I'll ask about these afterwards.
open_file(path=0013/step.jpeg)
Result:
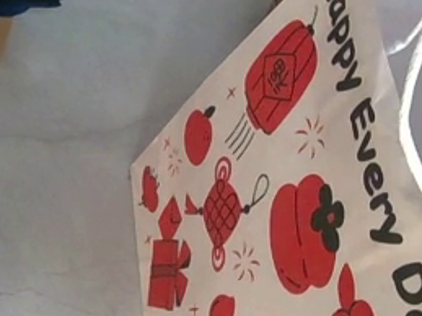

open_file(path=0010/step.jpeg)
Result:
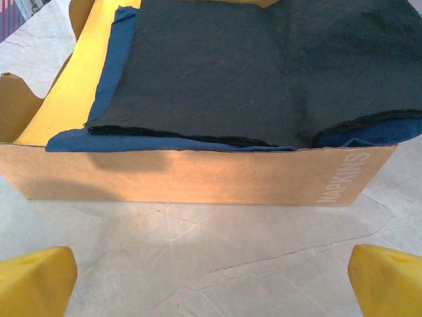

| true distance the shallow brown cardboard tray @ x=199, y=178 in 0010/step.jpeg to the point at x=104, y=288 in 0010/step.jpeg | 7.4 cm |
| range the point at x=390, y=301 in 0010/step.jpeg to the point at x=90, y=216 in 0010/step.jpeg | 15.1 cm |
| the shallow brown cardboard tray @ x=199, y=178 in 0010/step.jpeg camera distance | 14.4 cm |
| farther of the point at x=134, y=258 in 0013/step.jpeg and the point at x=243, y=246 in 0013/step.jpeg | The point at x=134, y=258 in 0013/step.jpeg |
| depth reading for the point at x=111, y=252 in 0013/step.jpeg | 46.5 cm |
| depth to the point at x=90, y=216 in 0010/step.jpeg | 16.3 cm |
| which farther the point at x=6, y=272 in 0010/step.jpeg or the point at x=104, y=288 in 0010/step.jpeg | The point at x=104, y=288 in 0010/step.jpeg |
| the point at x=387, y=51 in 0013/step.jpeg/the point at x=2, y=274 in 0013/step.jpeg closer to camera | The point at x=387, y=51 in 0013/step.jpeg |
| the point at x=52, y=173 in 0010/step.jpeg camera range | 14.4 cm |
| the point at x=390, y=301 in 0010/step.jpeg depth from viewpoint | 7.4 cm |
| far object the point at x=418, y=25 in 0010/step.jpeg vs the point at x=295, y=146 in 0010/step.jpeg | The point at x=418, y=25 in 0010/step.jpeg |
